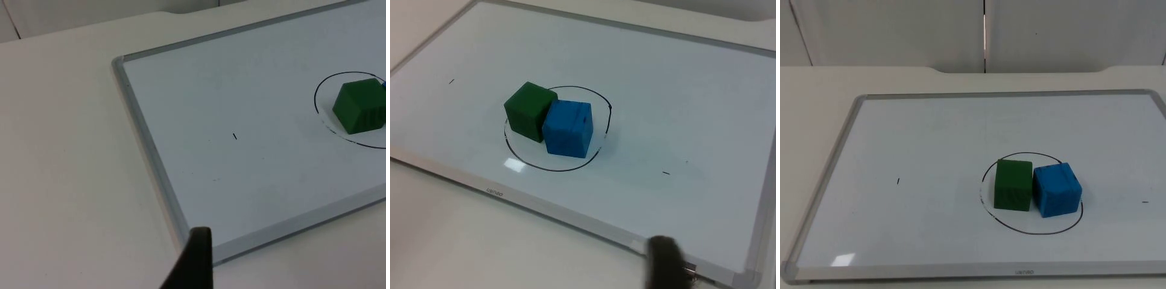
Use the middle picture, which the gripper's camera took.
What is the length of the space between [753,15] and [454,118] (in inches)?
21.73

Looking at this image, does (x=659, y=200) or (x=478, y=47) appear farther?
(x=478, y=47)

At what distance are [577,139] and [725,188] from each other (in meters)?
0.176

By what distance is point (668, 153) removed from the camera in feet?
1.606

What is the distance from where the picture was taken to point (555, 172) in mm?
479

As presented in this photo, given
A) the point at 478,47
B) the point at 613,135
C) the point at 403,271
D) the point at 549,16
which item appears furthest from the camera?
the point at 549,16

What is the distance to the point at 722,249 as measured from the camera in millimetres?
400

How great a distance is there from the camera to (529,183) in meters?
0.471

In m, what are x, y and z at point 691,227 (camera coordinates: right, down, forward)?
(0.115, 0.088, 0.419)

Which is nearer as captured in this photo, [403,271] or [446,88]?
[403,271]

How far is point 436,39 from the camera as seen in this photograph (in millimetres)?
699

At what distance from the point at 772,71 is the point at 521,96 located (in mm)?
363

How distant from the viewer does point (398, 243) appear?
1.414ft

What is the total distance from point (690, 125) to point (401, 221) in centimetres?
37.2

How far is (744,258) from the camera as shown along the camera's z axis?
0.392 m

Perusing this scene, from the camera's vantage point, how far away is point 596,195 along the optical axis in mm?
452

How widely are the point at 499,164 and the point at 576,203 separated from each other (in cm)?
11.6

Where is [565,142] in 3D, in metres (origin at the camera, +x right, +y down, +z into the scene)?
(-0.021, -0.003, 0.470)

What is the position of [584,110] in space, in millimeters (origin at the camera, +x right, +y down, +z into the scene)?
(2, -41, 473)

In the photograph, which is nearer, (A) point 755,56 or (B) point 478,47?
(A) point 755,56

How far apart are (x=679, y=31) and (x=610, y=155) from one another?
29.9 cm

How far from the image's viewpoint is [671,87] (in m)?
0.572

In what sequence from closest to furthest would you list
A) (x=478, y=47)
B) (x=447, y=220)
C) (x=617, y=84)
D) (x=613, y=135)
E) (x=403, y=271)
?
1. (x=403, y=271)
2. (x=447, y=220)
3. (x=613, y=135)
4. (x=617, y=84)
5. (x=478, y=47)
